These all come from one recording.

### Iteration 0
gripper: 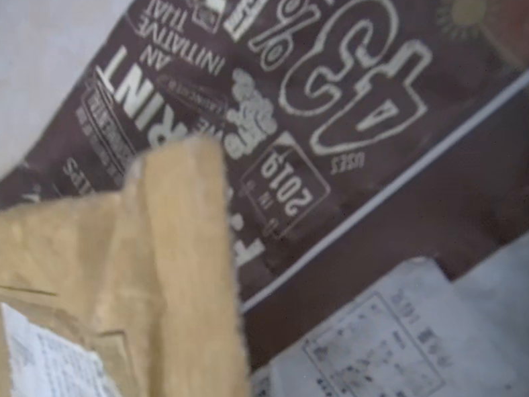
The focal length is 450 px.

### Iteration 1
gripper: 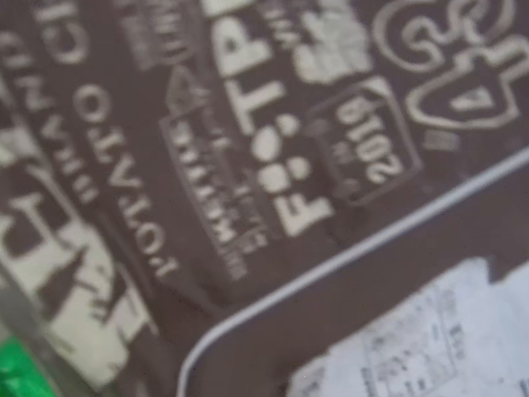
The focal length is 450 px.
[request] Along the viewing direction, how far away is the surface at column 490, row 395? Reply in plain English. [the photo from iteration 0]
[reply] That's 9.0cm.
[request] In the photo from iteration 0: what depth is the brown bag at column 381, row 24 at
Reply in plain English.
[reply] About 10.9cm from the camera.
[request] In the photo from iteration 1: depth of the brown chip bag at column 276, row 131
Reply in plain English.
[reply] About 8.4cm.
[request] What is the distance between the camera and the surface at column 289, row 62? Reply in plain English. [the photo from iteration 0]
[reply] Approximately 12.0cm.
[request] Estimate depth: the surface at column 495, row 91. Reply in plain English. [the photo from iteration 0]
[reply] Its depth is about 9.7cm.
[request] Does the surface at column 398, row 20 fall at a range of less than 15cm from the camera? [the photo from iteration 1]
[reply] yes
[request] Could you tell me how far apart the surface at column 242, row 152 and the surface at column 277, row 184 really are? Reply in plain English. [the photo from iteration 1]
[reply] Approximately 0.8cm.
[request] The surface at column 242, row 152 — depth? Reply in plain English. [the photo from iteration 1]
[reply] That's 8.2cm.
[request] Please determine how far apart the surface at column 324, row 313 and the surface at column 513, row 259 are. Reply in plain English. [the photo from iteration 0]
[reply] Just about 3.9cm.
